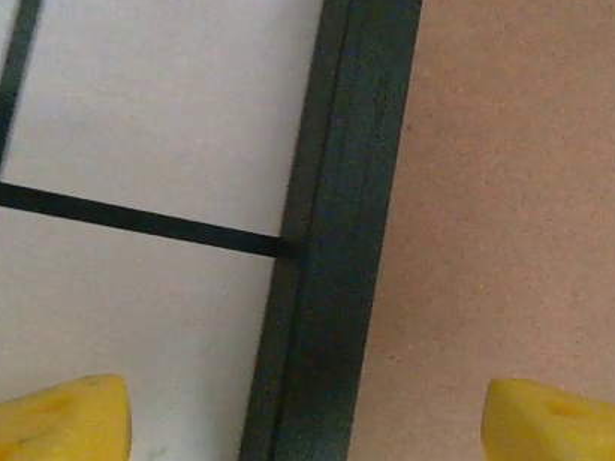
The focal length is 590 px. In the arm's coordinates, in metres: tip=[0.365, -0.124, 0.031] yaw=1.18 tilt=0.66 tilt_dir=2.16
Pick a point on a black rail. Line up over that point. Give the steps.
Black rail: at (346, 202)
Going straight down, the gripper lands at: (284, 391)
Error right in the image ≈ 0.011 m
Error up in the image ≈ 0.033 m
Image right, in the arm's axes = (cos(yaw), sin(yaw)) = (cos(1.18), sin(1.18)) = (0.381, 0.925)
Image up, in the arm's axes = (-sin(yaw), cos(yaw)) = (-0.925, 0.381)
Move = error right × image right + error up × image up = 0.011 × (0.381, 0.925) + 0.033 × (-0.925, 0.381) = (-0.026, 0.023) m
Target = tip + move = (0.365, -0.124) + (-0.026, 0.023) = (0.339, -0.101) m
Length of the move = √((-0.026)² + 0.023²) = 0.035 m
Lined up already (within 0.02 m)? 0.035 ≥ 0.02, so no
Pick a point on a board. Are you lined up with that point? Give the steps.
Board: at (570, 127)
Going straight down, the gripper lands at: (284, 391)
Error right in the image ≈ 0.080 m
Error up in the image ≈ 0.053 m
Image right, in the arm's axes = (cos(yaw), sin(yaw)) = (cos(1.18), sin(1.18)) = (0.381, 0.925)
Image up, in the arm's axes = (-sin(yaw), cos(yaw)) = (-0.925, 0.381)
Move = error right × image right + error up × image up = 0.080 × (0.381, 0.925) + 0.053 × (-0.925, 0.381) = (-0.019, 0.094) m
Target = tip + move = (0.365, -0.124) + (-0.019, 0.094) = (0.346, -0.030) m
Length of the move = √((-0.019)² + 0.094²) = 0.096 m
Lined up (within 0.02 m)? 0.096 ≥ 0.02, so no
